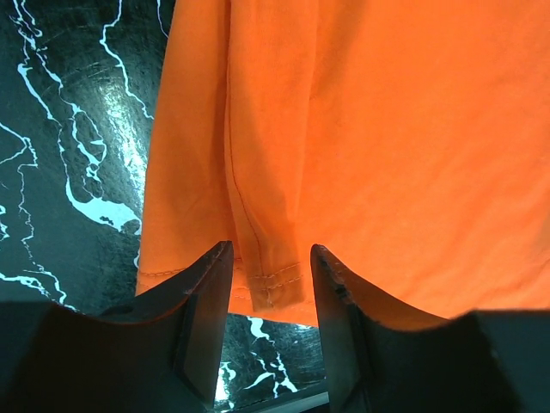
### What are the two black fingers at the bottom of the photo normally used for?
They are normally used for gripping and picking things up.

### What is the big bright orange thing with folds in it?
It is a piece of orange cloth with stitched edges, possibly a garment.

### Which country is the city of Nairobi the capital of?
Nairobi is the capital of Kenya.

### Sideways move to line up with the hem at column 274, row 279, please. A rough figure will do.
Something like 1 mm right.

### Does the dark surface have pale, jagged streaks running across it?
Yes, it has pale, vein-like streaks across it.

